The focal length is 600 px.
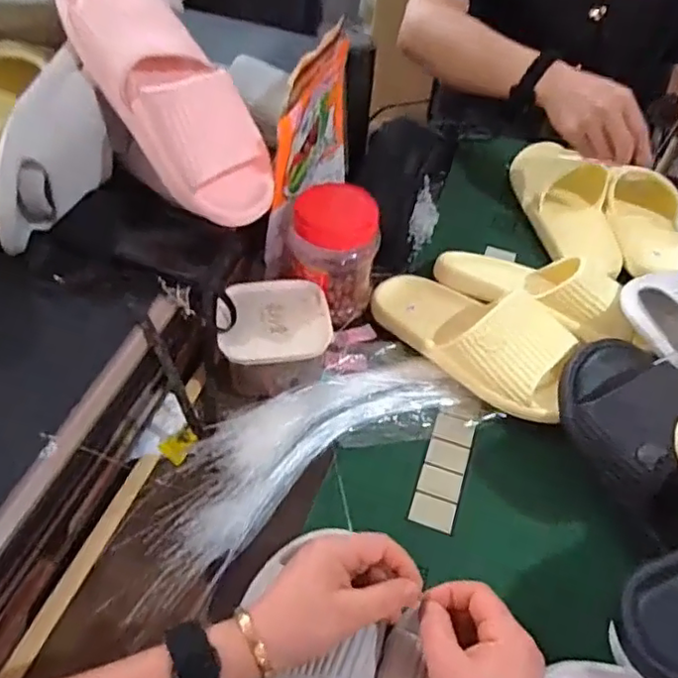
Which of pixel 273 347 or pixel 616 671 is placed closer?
pixel 616 671

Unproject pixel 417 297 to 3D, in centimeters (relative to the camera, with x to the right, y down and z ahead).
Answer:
(8.8, -4.6, 67.3)

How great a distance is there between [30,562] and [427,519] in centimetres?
31.8

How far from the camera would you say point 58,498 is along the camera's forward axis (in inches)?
17.52

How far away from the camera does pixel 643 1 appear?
2.959ft

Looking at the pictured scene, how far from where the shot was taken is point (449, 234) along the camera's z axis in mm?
776

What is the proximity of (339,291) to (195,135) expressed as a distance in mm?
223

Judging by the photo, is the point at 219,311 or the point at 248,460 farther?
the point at 219,311

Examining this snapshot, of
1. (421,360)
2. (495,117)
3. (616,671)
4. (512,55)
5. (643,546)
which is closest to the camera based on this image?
(616,671)

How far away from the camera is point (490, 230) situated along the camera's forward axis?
0.794 m

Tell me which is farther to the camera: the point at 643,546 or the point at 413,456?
the point at 413,456

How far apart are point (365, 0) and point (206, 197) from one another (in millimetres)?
2196

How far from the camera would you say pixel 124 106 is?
0.548m

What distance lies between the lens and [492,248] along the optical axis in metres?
0.777

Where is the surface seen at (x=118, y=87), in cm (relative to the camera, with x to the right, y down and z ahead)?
(-19.8, -22.6, 54.1)

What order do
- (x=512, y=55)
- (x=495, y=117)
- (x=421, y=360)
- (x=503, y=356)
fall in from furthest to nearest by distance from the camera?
1. (x=495, y=117)
2. (x=512, y=55)
3. (x=421, y=360)
4. (x=503, y=356)

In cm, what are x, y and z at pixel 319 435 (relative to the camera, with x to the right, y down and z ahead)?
(-1.8, 9.1, 56.7)

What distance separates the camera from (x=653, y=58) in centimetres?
92.7

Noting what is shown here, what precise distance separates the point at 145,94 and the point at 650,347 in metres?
0.530

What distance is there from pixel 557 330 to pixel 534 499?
0.167m

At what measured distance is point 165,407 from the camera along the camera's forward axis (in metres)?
0.585

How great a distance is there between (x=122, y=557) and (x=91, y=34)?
46.0cm

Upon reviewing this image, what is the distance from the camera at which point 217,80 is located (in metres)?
0.553
